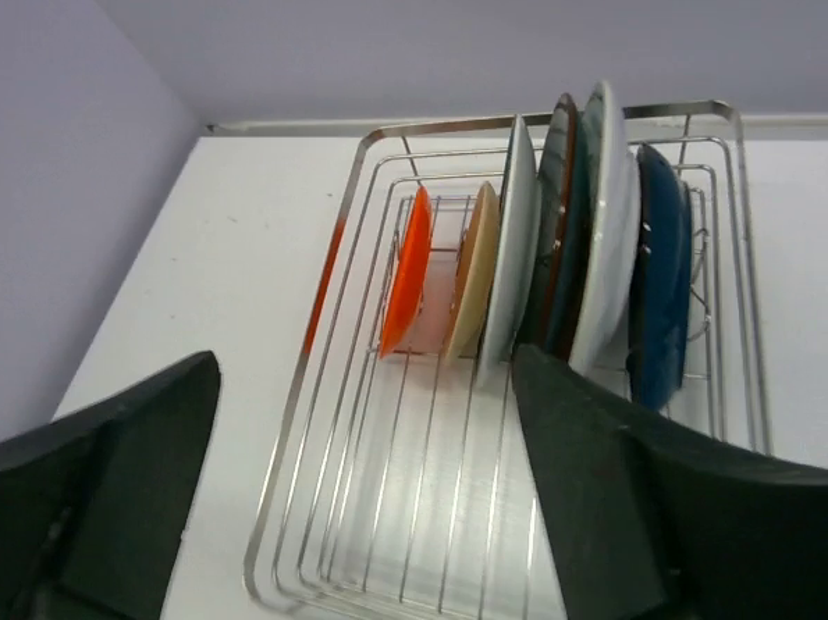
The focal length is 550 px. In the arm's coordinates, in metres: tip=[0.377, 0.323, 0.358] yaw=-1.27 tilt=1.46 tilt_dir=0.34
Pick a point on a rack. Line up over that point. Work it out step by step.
Rack: at (304, 453)
Going straight down, the gripper lands at: (527, 540)
Error right in the picture: about -0.189 m
Error up in the picture: about 0.083 m
Picture right, in the arm's axes = (cos(yaw), sin(yaw)) = (cos(-1.27), sin(-1.27)) = (0.296, -0.955)
Picture up, in the arm's axes = (-sin(yaw), cos(yaw)) = (0.955, 0.296)
Move = error right * picture right + error up * picture up = -0.189 * (0.296, -0.955) + 0.083 * (0.955, 0.296) = (0.023, 0.205) m
Goal = tip + move = (0.377, 0.323) + (0.023, 0.205) = (0.400, 0.528) m
Distance to move = sqrt(0.023^2 + 0.205^2) = 0.206 m
Lined up already (within 0.02 m)? 0.206 >= 0.02, so no
